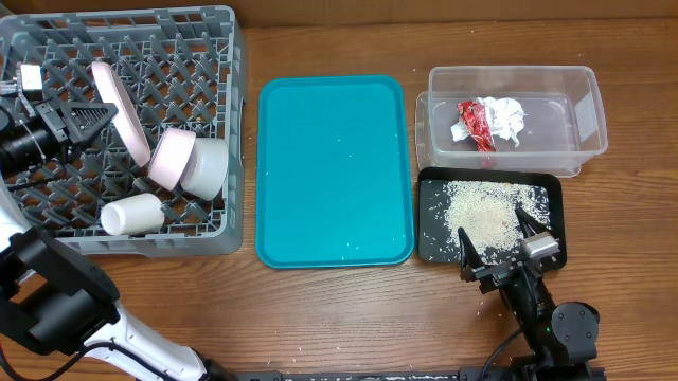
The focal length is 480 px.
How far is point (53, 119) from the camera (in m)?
0.658
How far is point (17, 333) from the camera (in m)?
0.470
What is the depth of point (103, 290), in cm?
50.2
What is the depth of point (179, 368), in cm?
63.5
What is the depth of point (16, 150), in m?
0.631
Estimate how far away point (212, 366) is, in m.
0.702
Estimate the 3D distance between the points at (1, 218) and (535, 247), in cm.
68.4
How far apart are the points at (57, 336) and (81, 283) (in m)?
0.063
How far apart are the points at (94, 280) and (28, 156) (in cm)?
25.7
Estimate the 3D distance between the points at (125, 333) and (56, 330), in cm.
7.8
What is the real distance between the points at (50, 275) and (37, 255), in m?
0.025
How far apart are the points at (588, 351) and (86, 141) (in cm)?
71.2
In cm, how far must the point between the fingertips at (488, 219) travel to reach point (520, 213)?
4.9
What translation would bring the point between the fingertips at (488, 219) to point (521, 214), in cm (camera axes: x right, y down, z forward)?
4.8, -0.8, -0.6
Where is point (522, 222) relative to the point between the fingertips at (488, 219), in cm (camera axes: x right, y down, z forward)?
5.3, 0.5, 0.1
